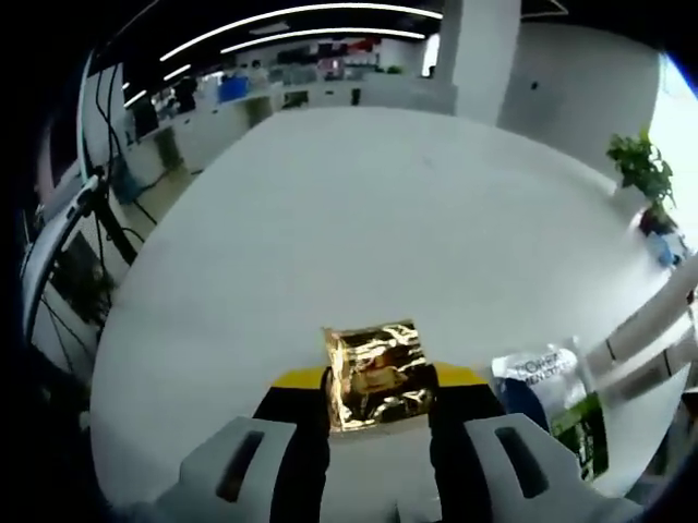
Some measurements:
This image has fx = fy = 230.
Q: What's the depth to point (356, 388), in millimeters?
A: 116
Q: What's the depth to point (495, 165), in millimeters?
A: 409
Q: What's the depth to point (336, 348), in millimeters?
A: 131
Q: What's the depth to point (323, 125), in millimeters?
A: 515
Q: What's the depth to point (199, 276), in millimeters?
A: 183
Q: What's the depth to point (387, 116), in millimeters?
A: 625
